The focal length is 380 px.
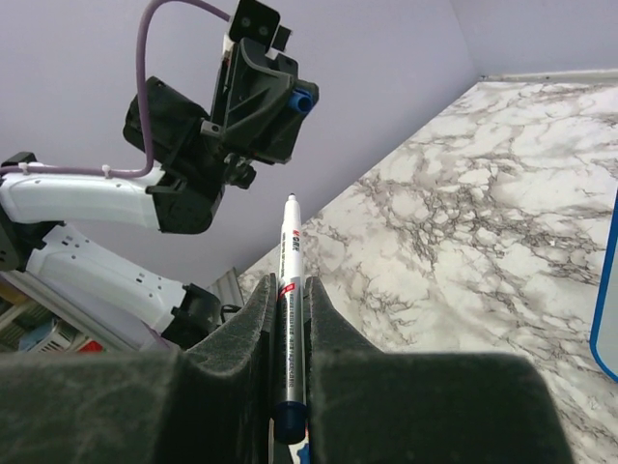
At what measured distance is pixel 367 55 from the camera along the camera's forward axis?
0.80 meters

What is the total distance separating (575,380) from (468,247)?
0.22 m

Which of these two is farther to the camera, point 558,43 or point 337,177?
point 337,177

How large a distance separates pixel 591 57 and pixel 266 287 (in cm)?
78.7

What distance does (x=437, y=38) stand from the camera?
83.6cm

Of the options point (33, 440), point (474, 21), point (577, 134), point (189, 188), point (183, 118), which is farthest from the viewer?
point (474, 21)

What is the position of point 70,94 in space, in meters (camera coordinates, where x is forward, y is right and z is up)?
(0.645, -0.417, 0.242)

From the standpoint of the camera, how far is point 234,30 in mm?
351

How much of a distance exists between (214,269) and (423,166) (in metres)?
0.51

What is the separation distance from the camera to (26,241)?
456 mm

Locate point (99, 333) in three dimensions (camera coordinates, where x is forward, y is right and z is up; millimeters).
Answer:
(792, -448, -207)

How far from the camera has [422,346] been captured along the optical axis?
1.463 ft

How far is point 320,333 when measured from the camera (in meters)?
0.09

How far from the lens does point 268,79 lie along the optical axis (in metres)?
0.28

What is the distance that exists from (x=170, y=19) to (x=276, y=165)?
0.33 meters

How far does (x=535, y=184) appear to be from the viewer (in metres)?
0.53

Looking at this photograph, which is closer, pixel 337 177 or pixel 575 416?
pixel 575 416
